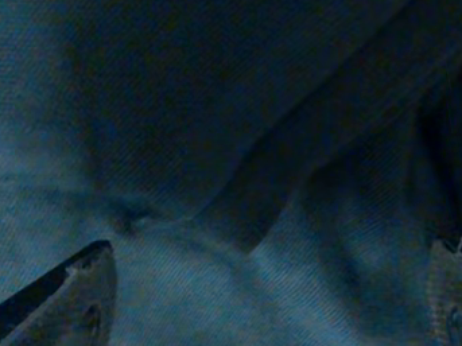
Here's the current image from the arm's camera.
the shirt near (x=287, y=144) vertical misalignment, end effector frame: 0.02 metres up
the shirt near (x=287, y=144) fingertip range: 0.03 metres
